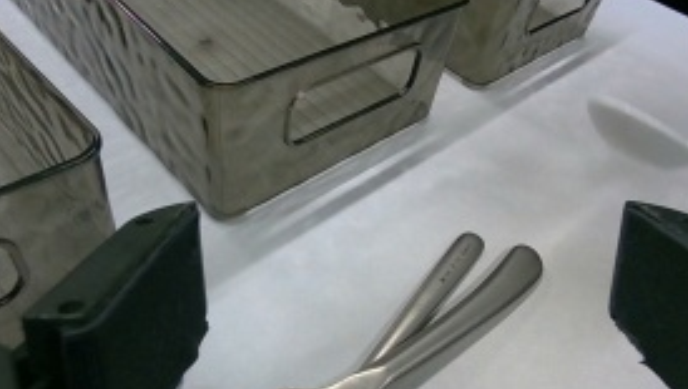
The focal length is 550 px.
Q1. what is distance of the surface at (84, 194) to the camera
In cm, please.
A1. Around 17.4 centimetres.

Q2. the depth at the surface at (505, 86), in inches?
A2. Around 14.3 inches.

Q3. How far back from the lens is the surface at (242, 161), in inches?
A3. Around 9.1 inches.

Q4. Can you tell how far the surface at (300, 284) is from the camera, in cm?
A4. Around 23.4 centimetres.

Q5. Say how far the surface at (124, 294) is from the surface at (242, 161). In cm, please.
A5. Around 16.4 centimetres.

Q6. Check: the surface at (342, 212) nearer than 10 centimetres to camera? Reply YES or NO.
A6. NO.

